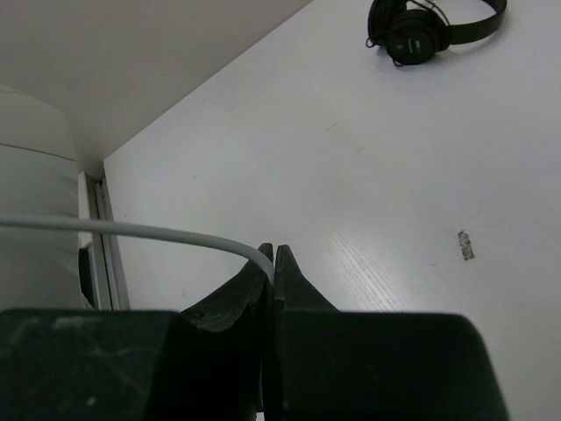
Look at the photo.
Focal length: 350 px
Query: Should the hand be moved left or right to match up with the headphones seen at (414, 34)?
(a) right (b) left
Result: (a)
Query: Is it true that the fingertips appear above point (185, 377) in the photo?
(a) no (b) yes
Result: (b)
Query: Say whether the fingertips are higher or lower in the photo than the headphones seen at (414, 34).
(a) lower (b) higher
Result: (a)
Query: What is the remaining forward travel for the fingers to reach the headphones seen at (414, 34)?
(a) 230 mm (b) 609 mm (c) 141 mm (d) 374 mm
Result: (d)
